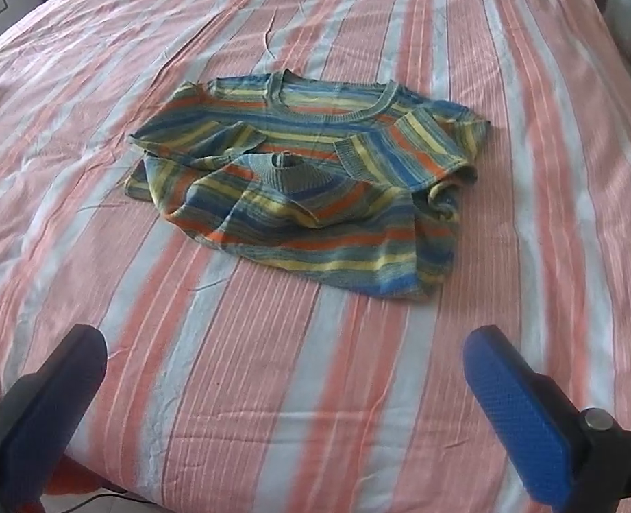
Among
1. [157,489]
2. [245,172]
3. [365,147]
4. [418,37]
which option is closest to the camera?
[157,489]

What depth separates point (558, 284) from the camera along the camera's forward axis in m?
0.381

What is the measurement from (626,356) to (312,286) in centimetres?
32.7

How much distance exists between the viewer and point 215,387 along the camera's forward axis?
34.5 cm

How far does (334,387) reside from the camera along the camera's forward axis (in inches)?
13.36

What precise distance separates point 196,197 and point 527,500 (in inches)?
16.30

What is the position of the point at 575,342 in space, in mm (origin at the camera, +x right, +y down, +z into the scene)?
(251, 89, 346)

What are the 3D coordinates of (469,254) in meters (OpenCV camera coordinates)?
(0.155, 0.001, 0.407)

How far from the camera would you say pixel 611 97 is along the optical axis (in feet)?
1.769

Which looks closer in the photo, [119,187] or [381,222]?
[381,222]

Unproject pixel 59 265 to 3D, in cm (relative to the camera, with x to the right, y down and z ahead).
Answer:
(-28.7, 1.8, 41.4)

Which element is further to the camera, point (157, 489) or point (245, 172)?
point (245, 172)

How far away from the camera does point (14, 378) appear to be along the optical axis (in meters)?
0.362

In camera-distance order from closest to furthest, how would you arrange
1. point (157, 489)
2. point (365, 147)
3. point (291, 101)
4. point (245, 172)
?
1. point (157, 489)
2. point (245, 172)
3. point (365, 147)
4. point (291, 101)

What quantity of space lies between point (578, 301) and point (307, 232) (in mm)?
287

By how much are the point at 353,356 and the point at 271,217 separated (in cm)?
14.9

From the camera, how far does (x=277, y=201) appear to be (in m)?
0.395

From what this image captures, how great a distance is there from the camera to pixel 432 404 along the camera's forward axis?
326mm

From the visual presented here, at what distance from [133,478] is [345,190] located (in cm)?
34.2

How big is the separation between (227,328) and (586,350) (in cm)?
34.3

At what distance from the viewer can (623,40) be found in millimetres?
1147

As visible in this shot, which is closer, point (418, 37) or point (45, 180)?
point (45, 180)

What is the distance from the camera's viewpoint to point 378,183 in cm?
44.2
